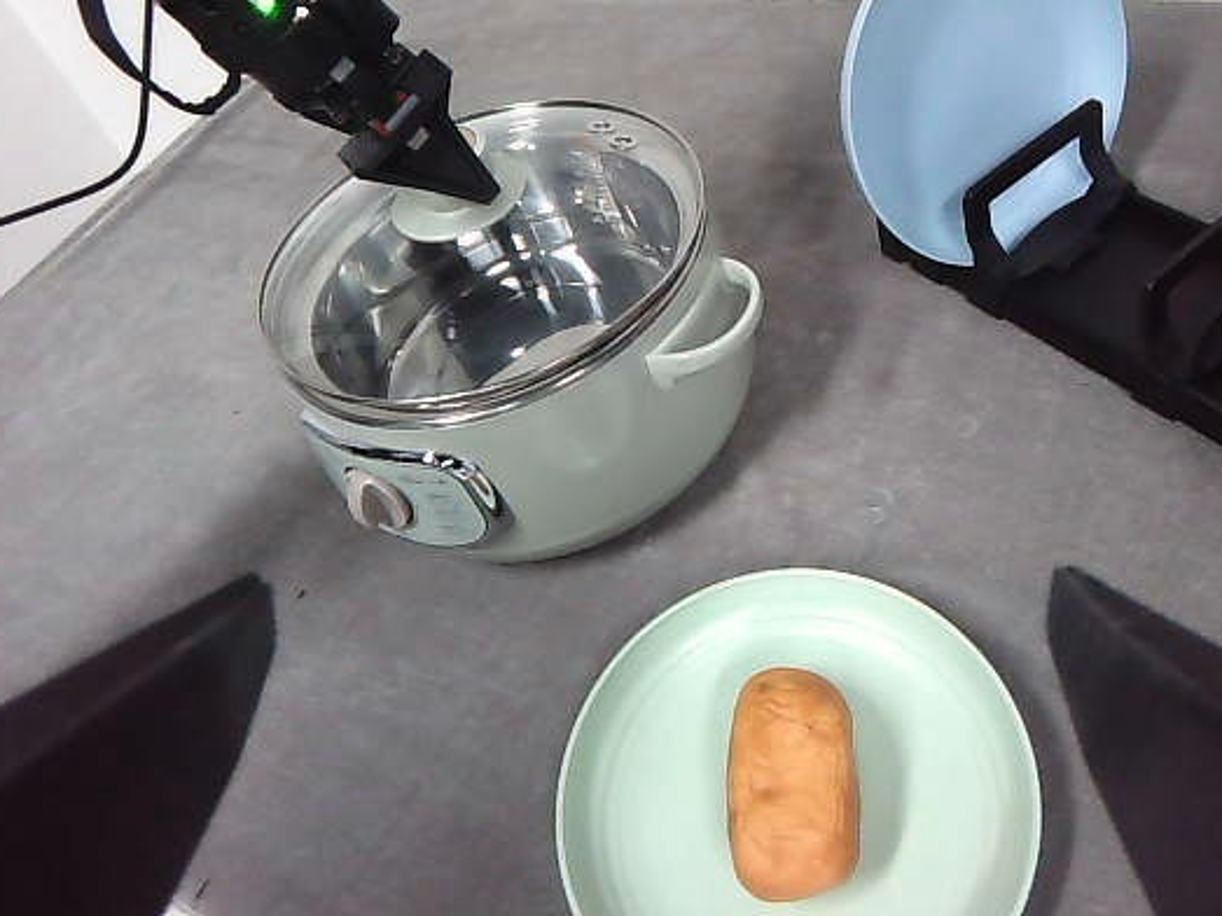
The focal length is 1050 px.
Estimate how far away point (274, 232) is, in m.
0.869
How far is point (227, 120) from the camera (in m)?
1.026
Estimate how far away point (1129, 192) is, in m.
0.624
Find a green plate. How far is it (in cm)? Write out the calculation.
Position in the image: (646, 781)
Edges: (568, 741), (1029, 741)
Apparent size = 1029 − 568 = 461 px
Real size ≈ 19.6 cm
Depth = focal length × real size ÷ apparent size = 1050 × 19.6 ÷ 461 = 44.6 cm
